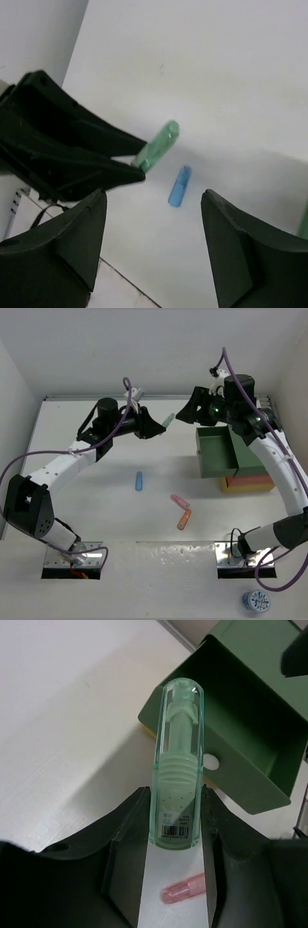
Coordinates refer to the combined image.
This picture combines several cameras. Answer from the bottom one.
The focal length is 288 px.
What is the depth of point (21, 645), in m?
0.455
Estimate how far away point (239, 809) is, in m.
0.540
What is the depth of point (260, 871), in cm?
3.8
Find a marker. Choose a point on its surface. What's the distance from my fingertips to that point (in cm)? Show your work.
Where the fingertips would meet: at (172, 794), depth ≈ 14.9 cm
Marker: at (178, 772), depth ≈ 13.9 cm
Forward = object depth - fingertip depth = 13.9 - 14.9 = -1.0 cm
Right of the fingertips ≈ 0.3 cm
Down from the fingertips ≈ -1.1 cm
Total distance = √(forward² + right² + down²) = √((-1.0)² + 0.3² + (-1.1)²) = 1.5 cm
